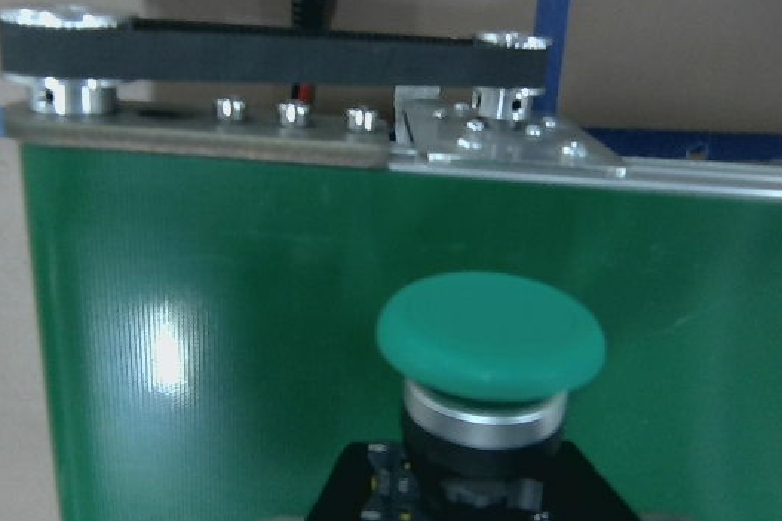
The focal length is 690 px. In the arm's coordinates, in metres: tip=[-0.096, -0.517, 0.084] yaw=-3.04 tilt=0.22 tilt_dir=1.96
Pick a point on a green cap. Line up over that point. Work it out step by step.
Green cap: at (478, 336)
Spot straight below the gripper: (450, 438)
Gap right in the image ~ 0.001 m
Gap up in the image ~ 0.048 m
Image right, in the arm's axes = (cos(yaw), sin(yaw)) = (cos(-3.04), sin(-3.04)) = (-0.995, -0.101)
Image up, in the arm's axes = (-sin(yaw), cos(yaw)) = (0.101, -0.995)
Move = gap right * image right + gap up * image up = 0.001 * (-0.995, -0.101) + 0.048 * (0.101, -0.995) = (0.004, -0.048) m
Goal = tip + move = (-0.096, -0.517) + (0.004, -0.048) = (-0.092, -0.565) m
Length of the move = sqrt(0.004**2 + (-0.048)**2) = 0.048 m
Lined up before moving (within 0.02 m)? 0.048 >= 0.02, so no
